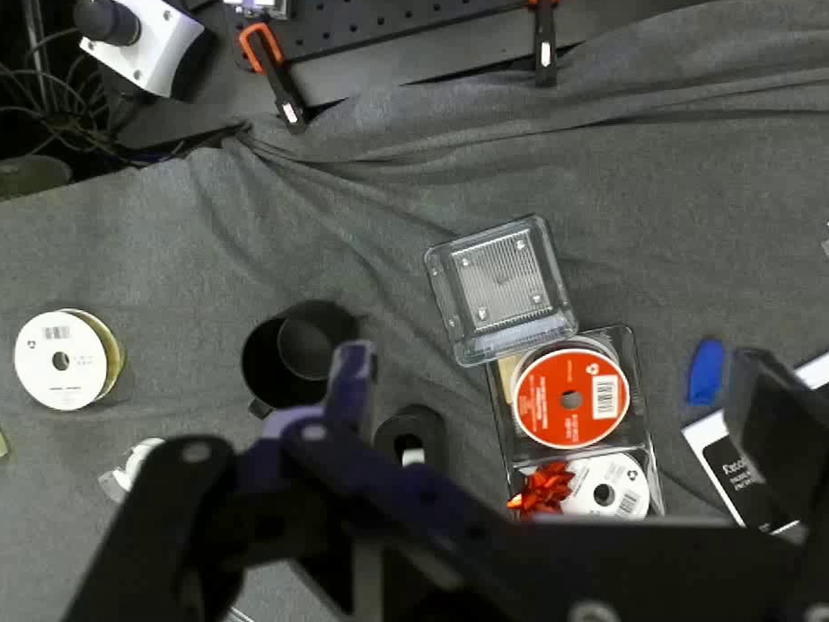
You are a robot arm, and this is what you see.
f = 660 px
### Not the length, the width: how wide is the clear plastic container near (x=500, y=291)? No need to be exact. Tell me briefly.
4 in or so.

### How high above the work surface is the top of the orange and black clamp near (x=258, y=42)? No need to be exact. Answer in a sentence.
Its top is 1 in up.

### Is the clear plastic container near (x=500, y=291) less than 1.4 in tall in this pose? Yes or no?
No

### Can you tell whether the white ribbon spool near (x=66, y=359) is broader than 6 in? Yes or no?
No

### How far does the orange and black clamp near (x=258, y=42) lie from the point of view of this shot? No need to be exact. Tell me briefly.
23 in, roughly.

